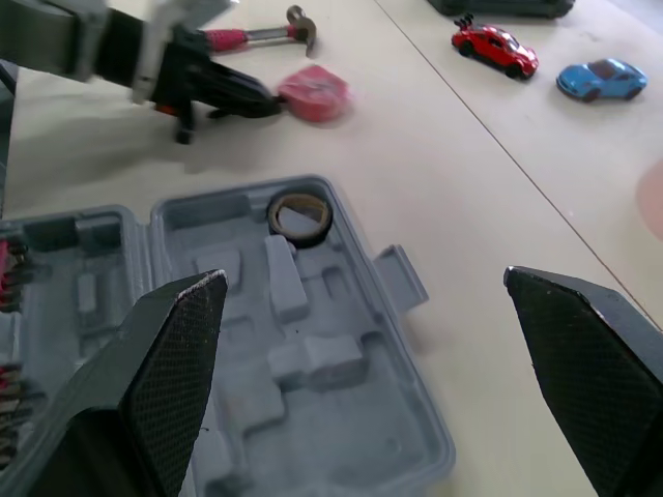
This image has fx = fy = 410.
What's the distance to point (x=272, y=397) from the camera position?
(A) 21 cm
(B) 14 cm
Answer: (A)
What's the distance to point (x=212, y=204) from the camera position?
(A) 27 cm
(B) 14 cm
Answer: (A)
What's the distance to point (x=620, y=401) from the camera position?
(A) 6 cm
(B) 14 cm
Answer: (A)
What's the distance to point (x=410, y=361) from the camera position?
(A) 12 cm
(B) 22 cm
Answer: (B)
